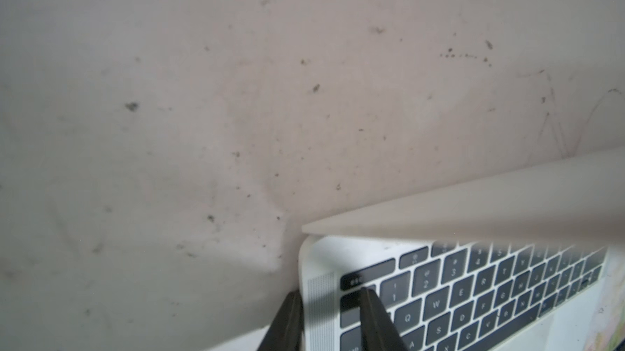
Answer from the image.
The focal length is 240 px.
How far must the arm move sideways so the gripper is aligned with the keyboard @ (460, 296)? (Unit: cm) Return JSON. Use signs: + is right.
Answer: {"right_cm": 7.2}
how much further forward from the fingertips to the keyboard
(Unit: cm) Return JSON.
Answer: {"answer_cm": 2.5}
